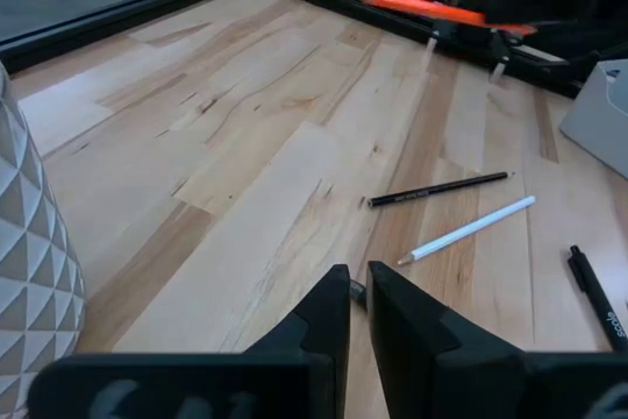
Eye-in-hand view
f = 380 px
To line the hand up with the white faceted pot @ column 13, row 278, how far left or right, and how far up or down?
10.7 centimeters to the left, 0.4 centimeters down

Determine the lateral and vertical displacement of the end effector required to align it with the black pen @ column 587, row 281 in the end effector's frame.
19.1 centimeters to the right, 8.9 centimeters down

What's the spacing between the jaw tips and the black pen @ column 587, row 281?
26.0 centimeters

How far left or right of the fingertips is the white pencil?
10.0 centimeters to the right

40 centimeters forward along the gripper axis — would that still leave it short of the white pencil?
Nope

